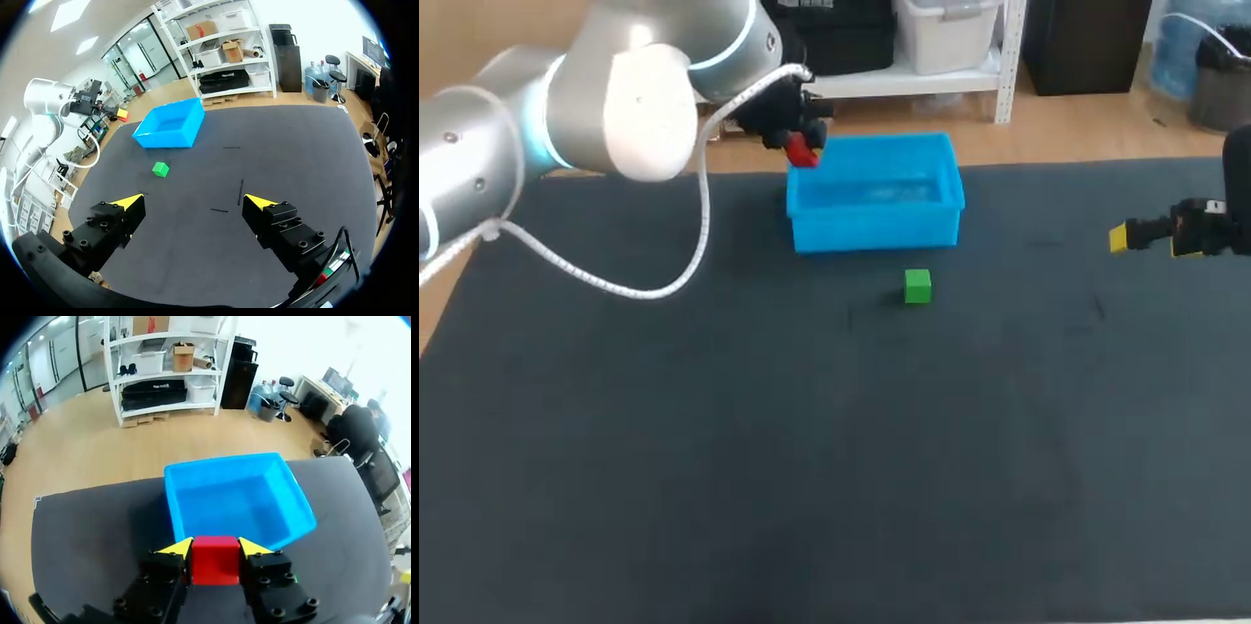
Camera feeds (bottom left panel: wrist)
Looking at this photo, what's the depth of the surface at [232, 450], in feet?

roughly 4.6 ft

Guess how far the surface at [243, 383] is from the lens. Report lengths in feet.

roughly 5.2 ft

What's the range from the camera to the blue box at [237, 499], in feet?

roughly 1.0 ft

